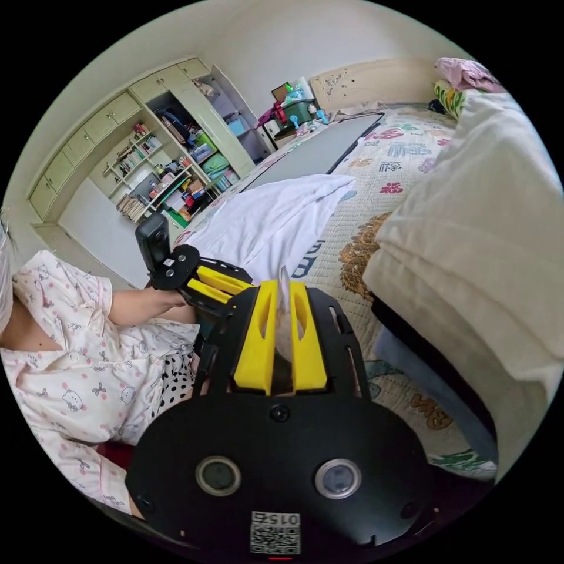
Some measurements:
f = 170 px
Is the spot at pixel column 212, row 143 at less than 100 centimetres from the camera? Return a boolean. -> false
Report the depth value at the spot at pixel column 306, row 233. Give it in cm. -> 40.2
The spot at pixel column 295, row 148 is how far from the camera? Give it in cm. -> 105.6
